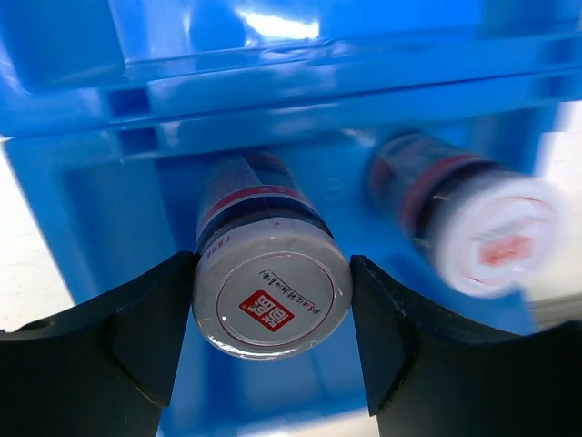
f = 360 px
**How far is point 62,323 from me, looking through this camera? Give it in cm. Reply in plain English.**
Close to 7.6 cm.

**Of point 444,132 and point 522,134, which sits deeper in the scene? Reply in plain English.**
It would be point 444,132.

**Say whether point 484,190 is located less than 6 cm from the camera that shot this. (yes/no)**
no

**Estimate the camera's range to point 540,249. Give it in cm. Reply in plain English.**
Somewhere near 16.6 cm.

